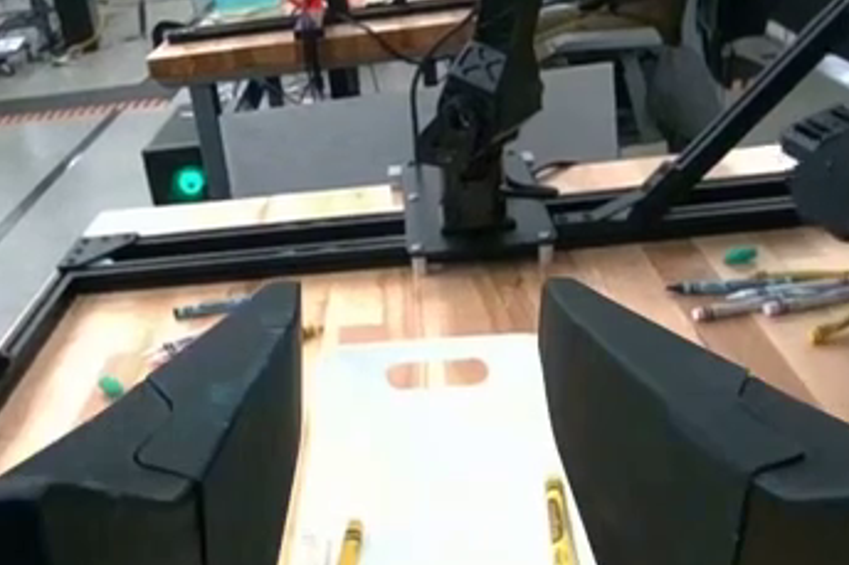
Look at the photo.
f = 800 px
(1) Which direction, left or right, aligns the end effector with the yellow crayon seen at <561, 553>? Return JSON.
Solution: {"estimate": "right"}
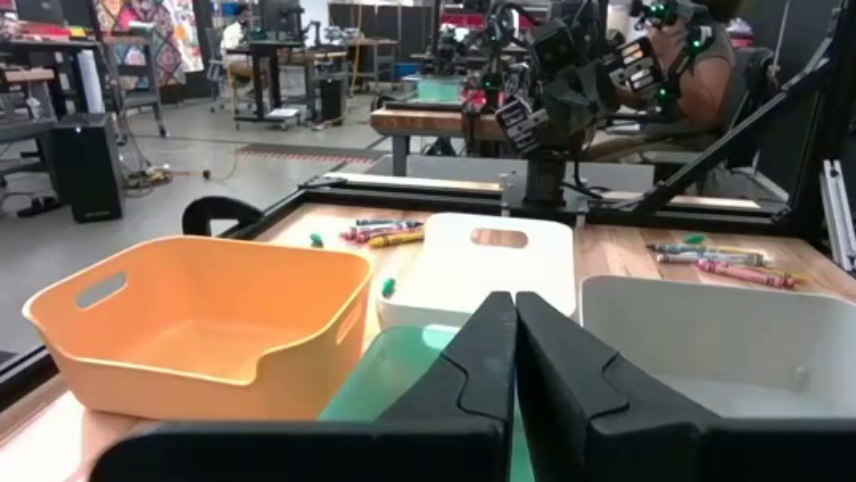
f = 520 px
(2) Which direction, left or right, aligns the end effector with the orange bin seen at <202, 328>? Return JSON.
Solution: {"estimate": "left"}
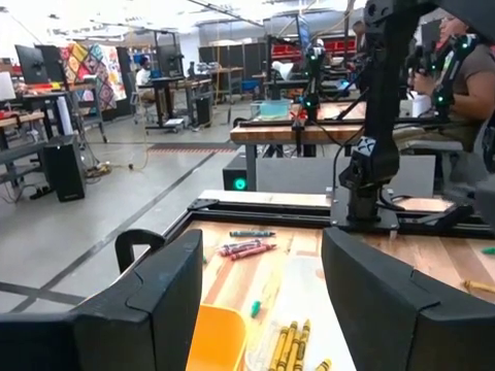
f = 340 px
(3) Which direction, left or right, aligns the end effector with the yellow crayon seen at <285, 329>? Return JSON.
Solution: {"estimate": "right"}
